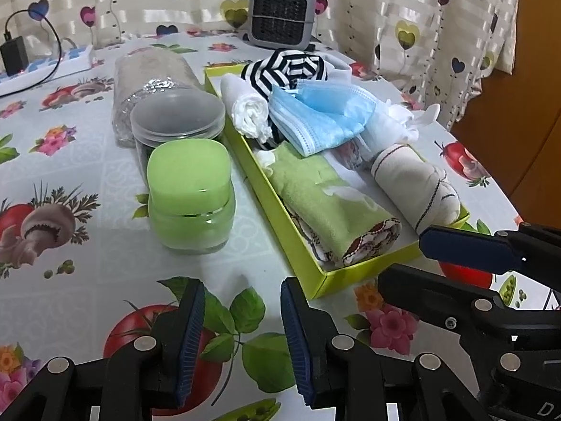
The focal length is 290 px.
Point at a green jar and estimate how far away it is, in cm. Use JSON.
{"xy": [192, 198], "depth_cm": 15.1}
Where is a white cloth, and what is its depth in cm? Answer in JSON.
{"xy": [420, 189], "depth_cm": 18.9}
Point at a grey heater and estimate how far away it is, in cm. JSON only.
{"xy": [282, 8], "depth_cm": 42.2}
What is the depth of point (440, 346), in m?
0.148
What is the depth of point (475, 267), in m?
0.114
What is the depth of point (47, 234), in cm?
19.4
